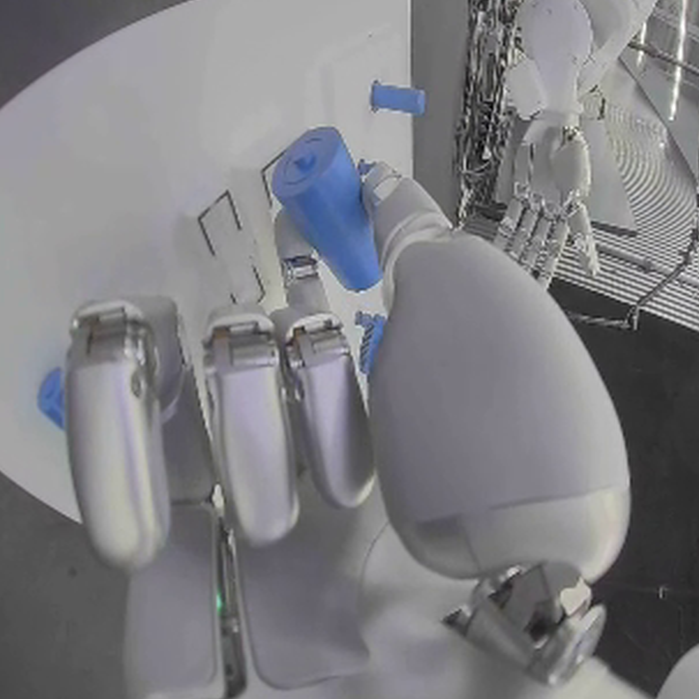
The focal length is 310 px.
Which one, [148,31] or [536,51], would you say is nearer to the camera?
[148,31]

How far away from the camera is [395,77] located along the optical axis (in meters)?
0.241

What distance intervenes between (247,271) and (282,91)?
0.270ft

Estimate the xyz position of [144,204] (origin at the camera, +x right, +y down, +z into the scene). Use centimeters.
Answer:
(-8.4, -4.2, 10.6)

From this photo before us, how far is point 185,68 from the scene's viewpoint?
97 mm

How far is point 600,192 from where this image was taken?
0.558 meters

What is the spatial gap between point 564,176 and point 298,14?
296 mm

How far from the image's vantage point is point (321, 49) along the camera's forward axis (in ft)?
0.511

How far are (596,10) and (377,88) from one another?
266mm

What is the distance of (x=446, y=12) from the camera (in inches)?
12.31

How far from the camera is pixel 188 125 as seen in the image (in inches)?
4.29

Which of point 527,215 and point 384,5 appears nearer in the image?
point 384,5

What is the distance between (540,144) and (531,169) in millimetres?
28

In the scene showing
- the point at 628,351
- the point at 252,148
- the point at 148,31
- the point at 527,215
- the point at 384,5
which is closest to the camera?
the point at 148,31

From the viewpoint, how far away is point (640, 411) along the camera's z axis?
84.1 cm

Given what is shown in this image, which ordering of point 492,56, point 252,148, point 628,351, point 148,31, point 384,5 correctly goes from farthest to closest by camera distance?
point 628,351, point 492,56, point 384,5, point 252,148, point 148,31

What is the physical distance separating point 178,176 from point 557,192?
1.174 feet

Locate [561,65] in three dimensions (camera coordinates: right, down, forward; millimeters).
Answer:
(202, -212, 197)

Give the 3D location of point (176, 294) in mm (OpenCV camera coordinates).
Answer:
(-80, -17, 131)

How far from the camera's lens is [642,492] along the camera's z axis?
2.524 ft

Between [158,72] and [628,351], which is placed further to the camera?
[628,351]

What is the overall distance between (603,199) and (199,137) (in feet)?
2.704

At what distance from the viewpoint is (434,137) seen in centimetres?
40.6
